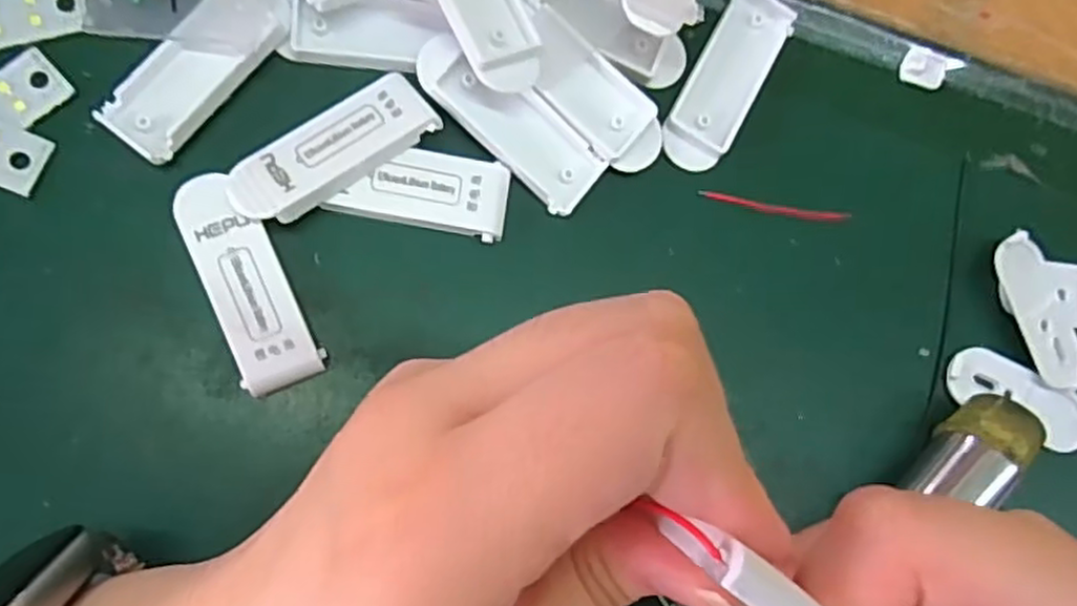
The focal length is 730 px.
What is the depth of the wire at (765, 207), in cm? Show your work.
Opposite edges: (700, 196), (847, 220)
Actual span ≈ 4.4 cm
Span in pixels = sqrt((847 - 700)^2 + (220 - 196)^2) = 149 px
Distance = focal length * actual span / span in pixels = 730 * 4.4 / 149 = 21.6 cm
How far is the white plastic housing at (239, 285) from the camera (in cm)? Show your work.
Opposite edges: (201, 175), (288, 386)
Actual span ≈ 5.9 cm
Span in pixels = sqrt((288 - 201)^2 + (386 - 175)^2) = 228 px
Distance = focal length * actual span / span in pixels = 730 * 5.9 / 228 = 18.9 cm
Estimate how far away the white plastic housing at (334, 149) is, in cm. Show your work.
Opposite edges: (236, 212), (422, 96)
Actual span ≈ 5.8 cm
Span in pixels = sqrt((422 - 236)^2 + (212 - 96)^2) = 219 px
Distance = focal length * actual span / span in pixels = 730 * 5.8 / 219 = 19.3 cm
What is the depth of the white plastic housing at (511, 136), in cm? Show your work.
Opposite edges: (428, 41), (586, 194)
Actual span ≈ 6.1 cm
Span in pixels = sqrt((586 - 428)^2 + (194 - 41)^2) = 220 px
Distance = focal length * actual span / span in pixels = 730 * 6.1 / 220 = 20.2 cm
